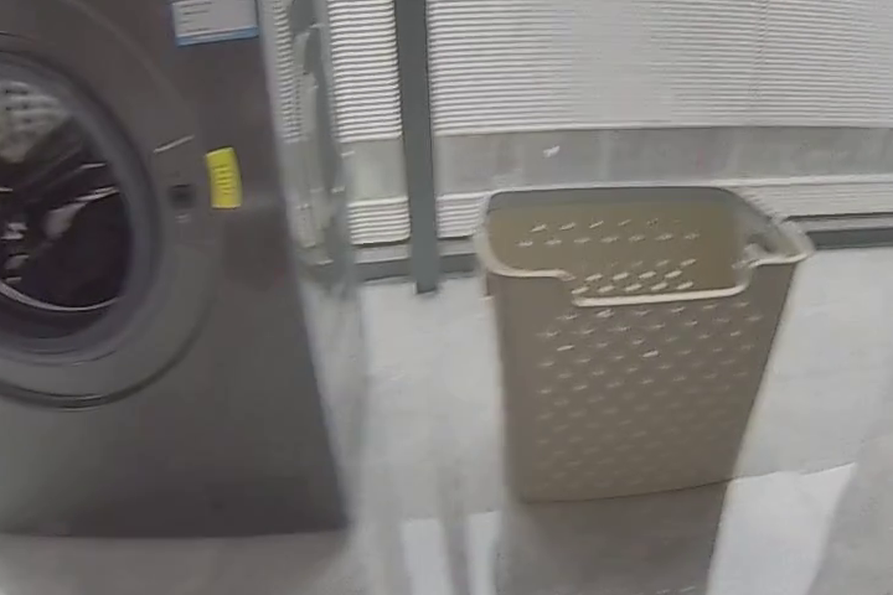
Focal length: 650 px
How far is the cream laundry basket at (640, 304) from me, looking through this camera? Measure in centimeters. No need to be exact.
67 cm.
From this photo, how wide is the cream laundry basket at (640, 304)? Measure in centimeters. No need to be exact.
32 cm.
